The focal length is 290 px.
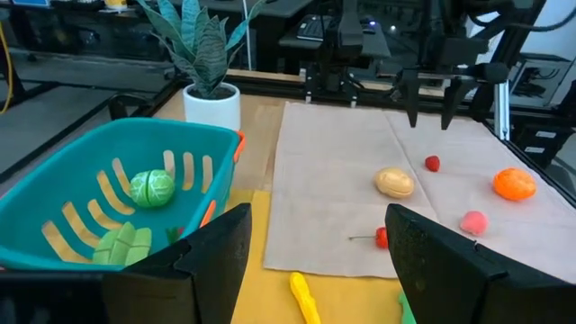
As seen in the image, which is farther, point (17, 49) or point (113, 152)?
point (17, 49)

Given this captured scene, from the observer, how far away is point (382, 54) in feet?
2.939

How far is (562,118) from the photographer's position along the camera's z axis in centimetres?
67.6

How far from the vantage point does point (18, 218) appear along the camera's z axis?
0.233 m

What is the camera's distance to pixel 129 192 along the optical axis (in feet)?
1.201

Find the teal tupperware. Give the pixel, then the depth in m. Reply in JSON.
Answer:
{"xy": [109, 171], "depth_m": 0.337}

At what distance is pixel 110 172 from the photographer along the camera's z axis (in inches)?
13.32

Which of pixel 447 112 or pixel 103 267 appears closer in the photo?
pixel 103 267

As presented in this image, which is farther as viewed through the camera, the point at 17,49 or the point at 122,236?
the point at 17,49

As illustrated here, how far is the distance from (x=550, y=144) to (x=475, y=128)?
0.762ft

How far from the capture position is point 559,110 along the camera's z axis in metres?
0.700

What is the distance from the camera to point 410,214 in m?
0.092

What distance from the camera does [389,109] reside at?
69.2 centimetres

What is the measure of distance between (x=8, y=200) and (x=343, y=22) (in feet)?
1.961

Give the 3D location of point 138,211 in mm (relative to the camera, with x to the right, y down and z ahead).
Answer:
(-187, 58, 354)

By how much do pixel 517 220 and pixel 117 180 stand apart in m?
0.534

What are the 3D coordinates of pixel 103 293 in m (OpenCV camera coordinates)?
(-0.023, 0.016, 0.035)

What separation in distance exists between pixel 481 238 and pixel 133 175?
454 mm
